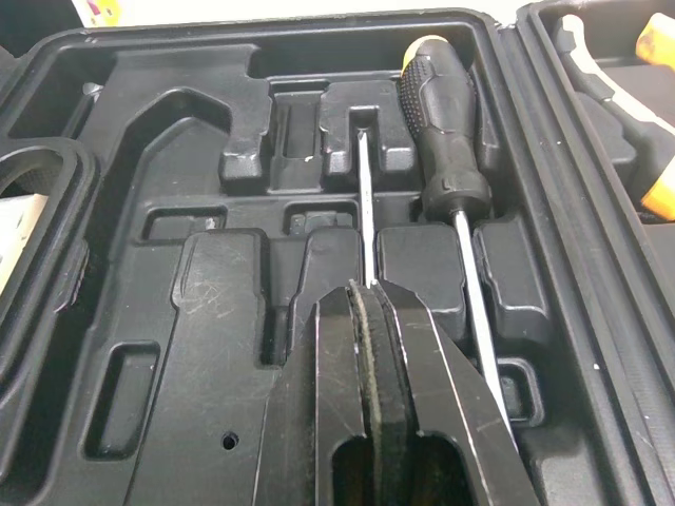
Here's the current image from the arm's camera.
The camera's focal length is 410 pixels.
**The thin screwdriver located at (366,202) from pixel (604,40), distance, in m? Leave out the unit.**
0.129

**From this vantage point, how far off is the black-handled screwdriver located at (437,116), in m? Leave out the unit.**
0.138

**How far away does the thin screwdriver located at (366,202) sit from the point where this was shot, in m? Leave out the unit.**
0.130

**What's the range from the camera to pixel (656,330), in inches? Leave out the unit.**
3.6

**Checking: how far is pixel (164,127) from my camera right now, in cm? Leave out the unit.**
16.7

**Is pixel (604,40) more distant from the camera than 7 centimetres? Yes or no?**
yes

